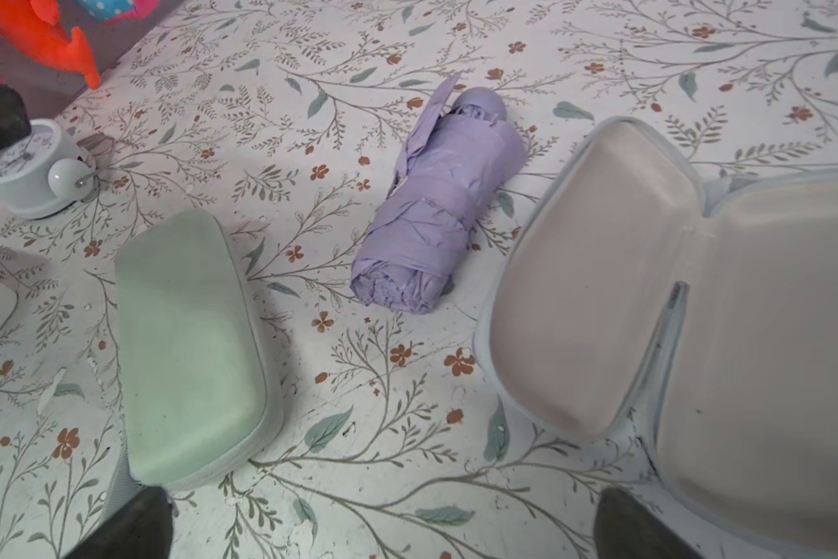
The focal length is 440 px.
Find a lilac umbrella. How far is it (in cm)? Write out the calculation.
Location: (464, 149)
Endpoints: (375, 303), (497, 96)
Span in pixels = sqrt((497 - 375)^2 + (303 - 96)^2) = 240 px
True span: about 16.6 cm
Distance = focal length * true span / span in pixels = 440 * 16.6 / 240 = 30.4 cm
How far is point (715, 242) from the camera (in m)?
0.257
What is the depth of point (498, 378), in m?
0.199
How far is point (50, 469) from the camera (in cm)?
27.4
